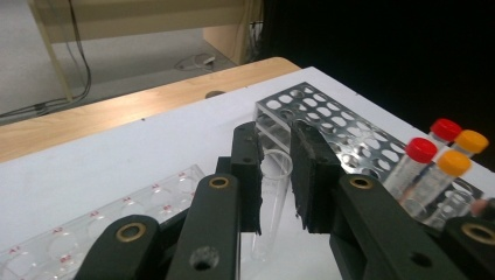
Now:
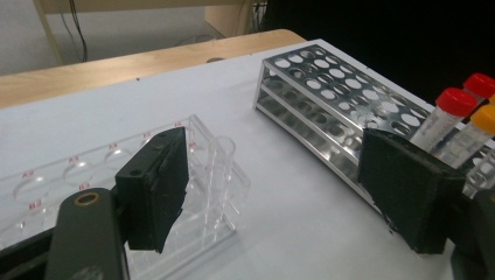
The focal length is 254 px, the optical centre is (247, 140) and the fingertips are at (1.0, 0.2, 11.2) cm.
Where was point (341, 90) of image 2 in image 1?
[327, 129]
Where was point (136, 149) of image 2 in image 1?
[146, 201]
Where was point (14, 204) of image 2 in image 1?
[48, 258]
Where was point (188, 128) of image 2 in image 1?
[190, 177]
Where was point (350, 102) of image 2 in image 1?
[335, 141]
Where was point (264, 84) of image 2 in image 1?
[258, 122]
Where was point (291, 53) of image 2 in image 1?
[281, 93]
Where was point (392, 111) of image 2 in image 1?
[374, 147]
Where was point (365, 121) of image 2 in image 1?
[349, 160]
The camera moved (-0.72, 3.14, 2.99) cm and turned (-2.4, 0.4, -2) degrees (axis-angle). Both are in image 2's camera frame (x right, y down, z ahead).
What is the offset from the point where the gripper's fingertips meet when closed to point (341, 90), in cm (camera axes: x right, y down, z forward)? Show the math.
In image 1: (327, 129)
Lens distortion: small
Corrected for the turn = (327, 129) rotated by (2.4, -0.4, 2) degrees = (326, 121)
Parallax in y = 121 − 90 = 31 px
Pixels from centre = 121 − 140 = -19 px
Depth = (focal length × move down − pixels from centre × move ahead) ÷ parallax = (254 × 3.14 − (-19) × 2.99) ÷ 31 = (797.56 − (-56.81)) ÷ 31 = 854.37 ÷ 31 = 27.6 cm
Right of the camera = (x − centre x) × depth ÷ focal length = (341 − 247) × 27.6 ÷ 254 = 10.2 cm
Down from the camera = (y − centre y) × depth ÷ focal length = (90 − 140) × 27.6 ÷ 254 = -5.4 cm
From the fingertips = (right, down, depth) − fingertips = (10.2, -5.4, 27.6) − (1.0, 0.2, 11.2) = (9.2, -5.6, 16.4) cm
Between the fingers? no
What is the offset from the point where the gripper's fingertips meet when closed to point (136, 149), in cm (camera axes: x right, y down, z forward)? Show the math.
In image 1: (146, 201)
Lens distortion: small
Corrected for the turn = (146, 201) rotated by (2.4, -0.4, 2) degrees = (143, 186)
Parallax in y = 186 − 149 = 37 px
Pixels from centre = 186 − 140 = 46 px
Depth = (focal length × move down − pixels from centre × move ahead) ÷ parallax = (254 × 3.14 − 46 × 2.99) ÷ 37 = (797.56 − 137.54) ÷ 37 = 660.02 ÷ 37 = 17.8 cm
Right of the camera = (x − centre x) × depth ÷ focal length = (136 − 247) × 17.8 ÷ 254 = -7.8 cm
Down from the camera = (y − centre y) × depth ÷ focal length = (149 − 140) × 17.8 ÷ 254 = 0.6 cm
From the fingertips = (right, down, depth) − fingertips = (-7.8, 0.6, 17.8) − (1.0, 0.2, 11.2) = (-8.8, 0.4, 6.6) cm
Between the fingers? no
